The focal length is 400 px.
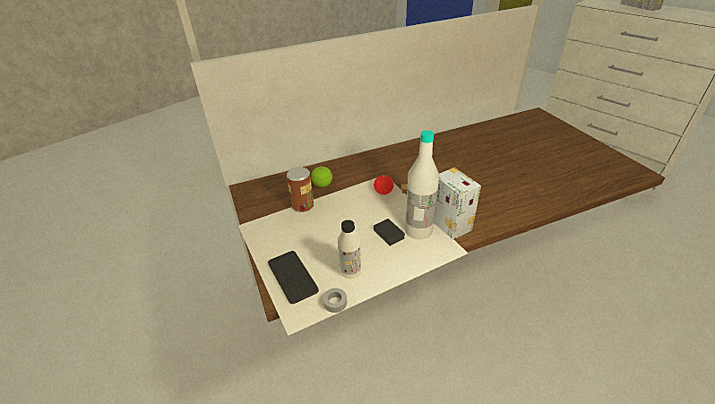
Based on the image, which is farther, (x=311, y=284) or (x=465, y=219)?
(x=465, y=219)

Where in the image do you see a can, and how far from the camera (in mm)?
[300, 189], 1132 mm

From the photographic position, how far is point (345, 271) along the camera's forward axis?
0.975 meters

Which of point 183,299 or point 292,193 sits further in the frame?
point 183,299

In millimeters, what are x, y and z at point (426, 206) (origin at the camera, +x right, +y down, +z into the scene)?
(172, 11, 1015)

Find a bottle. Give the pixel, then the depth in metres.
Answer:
(422, 191), 0.985 metres

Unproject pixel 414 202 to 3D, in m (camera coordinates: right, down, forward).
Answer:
(0.142, 0.000, 1.015)

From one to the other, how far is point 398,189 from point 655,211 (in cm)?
166.9

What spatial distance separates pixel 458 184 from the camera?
40.01 inches

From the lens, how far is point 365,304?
172.7 centimetres

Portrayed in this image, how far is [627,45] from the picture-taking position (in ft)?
6.749

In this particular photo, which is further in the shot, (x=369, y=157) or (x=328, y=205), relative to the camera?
(x=369, y=157)

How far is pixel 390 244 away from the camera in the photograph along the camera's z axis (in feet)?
3.503

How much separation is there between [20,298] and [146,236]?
575 mm

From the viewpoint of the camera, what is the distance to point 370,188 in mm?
1270

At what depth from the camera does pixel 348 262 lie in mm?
952

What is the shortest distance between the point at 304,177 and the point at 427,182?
35.0cm

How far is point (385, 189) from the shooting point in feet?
3.969

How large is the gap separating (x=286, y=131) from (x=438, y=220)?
650mm
